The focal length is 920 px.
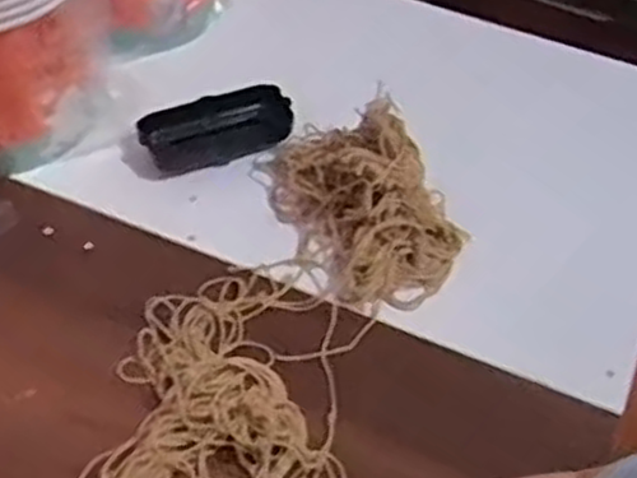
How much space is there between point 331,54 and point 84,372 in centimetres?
51.3

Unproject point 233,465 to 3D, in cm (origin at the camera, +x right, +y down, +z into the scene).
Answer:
(-4.7, 12.6, 51.8)

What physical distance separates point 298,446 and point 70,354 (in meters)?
0.154

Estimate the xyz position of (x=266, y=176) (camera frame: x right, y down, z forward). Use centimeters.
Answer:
(-3.7, -4.5, 66.7)

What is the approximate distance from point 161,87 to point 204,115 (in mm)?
99

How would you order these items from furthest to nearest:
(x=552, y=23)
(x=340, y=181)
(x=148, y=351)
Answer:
(x=552, y=23), (x=340, y=181), (x=148, y=351)

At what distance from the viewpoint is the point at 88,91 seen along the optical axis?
667 millimetres

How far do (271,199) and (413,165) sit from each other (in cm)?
11.1

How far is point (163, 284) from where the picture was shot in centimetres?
59.9

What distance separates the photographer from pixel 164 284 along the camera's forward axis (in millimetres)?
599

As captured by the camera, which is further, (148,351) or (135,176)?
(135,176)

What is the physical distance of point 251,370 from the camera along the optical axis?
538 millimetres

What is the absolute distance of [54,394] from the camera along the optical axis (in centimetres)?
54.6

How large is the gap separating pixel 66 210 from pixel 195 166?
97mm

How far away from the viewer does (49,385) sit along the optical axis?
1.804 feet

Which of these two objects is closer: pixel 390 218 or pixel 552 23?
pixel 390 218

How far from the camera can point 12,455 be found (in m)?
0.519

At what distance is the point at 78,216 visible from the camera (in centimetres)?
64.0

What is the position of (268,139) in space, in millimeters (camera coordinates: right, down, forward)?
(-37, -73, 675)

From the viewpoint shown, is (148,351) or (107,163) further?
(107,163)

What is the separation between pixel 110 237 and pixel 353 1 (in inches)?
14.83

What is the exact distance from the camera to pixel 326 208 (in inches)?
24.65

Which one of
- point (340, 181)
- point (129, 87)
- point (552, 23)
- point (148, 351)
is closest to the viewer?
point (148, 351)
